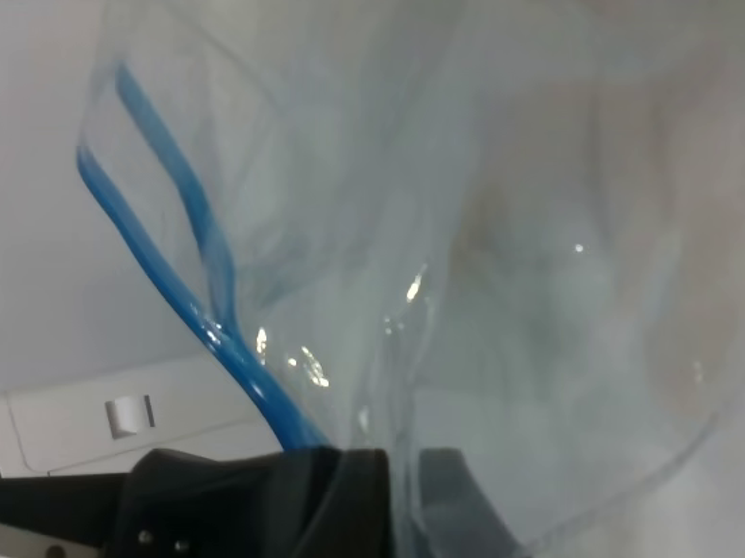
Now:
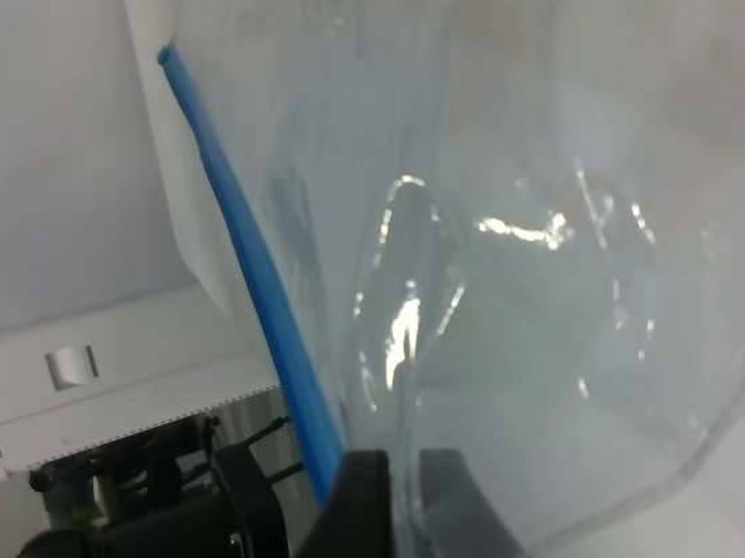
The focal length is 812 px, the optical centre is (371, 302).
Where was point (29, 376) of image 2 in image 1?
[88, 423]
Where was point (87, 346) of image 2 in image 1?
[145, 396]
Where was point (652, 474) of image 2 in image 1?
out of view
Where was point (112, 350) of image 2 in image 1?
[169, 401]
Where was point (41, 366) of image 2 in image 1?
[100, 414]
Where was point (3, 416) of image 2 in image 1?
[61, 463]
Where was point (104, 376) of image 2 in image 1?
[159, 426]
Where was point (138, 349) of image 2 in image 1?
[194, 401]
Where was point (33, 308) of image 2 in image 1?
[100, 359]
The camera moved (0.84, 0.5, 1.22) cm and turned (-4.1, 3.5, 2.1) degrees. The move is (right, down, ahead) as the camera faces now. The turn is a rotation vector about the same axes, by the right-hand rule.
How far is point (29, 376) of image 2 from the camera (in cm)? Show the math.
Match in image 1: (88, 423)
Lens distortion: small
With the camera's turn undone = (88, 423) rotated by (4.1, -3.5, -2.1) degrees = (37, 378)
Parallax in x = 37 - 29 = 8 px, too small to triangulate
Estimated depth: about 152.1 cm
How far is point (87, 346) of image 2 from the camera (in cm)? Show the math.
Match in image 1: (145, 396)
Lens distortion: small
With the camera's turn undone = (145, 396) rotated by (4.1, -3.5, -2.1) degrees = (95, 348)
Parallax in x = 95 - 87 = 8 px, too small to triangulate
Estimated depth: about 151.9 cm
